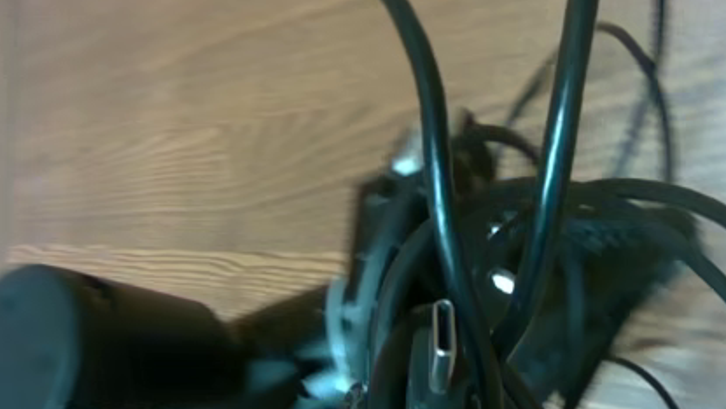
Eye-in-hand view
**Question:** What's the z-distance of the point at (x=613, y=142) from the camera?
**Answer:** 13.0 inches

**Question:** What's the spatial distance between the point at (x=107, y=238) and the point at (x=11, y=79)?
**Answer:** 14.8 inches

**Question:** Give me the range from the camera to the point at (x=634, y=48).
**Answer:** 12.9 inches

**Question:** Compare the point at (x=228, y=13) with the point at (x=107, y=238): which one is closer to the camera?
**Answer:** the point at (x=228, y=13)

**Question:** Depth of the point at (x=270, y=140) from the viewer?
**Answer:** 20.7 inches

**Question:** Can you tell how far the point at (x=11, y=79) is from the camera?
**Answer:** 35.4 inches

